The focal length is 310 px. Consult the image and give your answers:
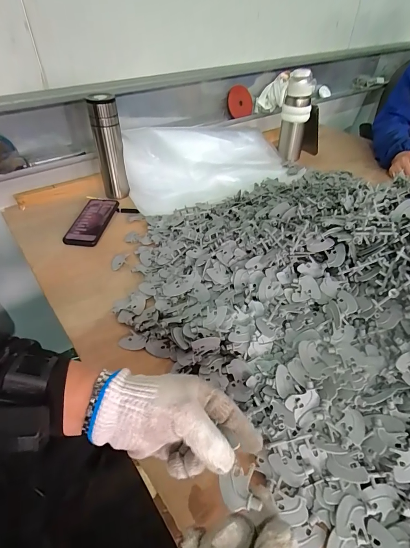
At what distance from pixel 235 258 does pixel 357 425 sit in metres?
0.320

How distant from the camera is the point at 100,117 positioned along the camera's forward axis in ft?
2.349

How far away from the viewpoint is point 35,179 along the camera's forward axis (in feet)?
2.545

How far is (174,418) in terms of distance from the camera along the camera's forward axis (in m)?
0.277

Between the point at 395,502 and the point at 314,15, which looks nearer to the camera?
the point at 395,502

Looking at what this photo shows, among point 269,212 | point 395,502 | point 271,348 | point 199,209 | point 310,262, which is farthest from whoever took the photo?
point 199,209

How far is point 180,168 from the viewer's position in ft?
2.825

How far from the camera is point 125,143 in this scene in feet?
2.517

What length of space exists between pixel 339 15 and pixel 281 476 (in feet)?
5.186

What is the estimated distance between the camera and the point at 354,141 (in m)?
1.238

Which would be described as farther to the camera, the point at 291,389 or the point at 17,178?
the point at 17,178

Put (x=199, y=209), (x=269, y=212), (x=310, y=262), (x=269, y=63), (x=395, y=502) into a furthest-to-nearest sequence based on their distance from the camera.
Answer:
(x=269, y=63) → (x=199, y=209) → (x=269, y=212) → (x=310, y=262) → (x=395, y=502)

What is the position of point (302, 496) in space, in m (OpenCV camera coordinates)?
(0.108, 0.245, 0.346)

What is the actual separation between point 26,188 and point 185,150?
427 mm

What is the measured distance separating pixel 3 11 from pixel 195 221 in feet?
1.673

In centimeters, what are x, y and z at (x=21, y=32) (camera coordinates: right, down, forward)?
(-36.1, -47.4, 61.9)

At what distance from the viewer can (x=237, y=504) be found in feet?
0.876

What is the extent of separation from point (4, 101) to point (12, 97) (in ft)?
0.073

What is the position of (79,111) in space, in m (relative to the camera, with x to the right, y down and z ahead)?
(-0.304, -0.391, 0.760)

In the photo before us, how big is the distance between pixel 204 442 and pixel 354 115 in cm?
178.1

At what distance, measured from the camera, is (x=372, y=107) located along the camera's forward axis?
5.215ft

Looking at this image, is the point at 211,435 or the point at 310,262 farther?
the point at 310,262

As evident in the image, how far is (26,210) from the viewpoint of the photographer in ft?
2.534
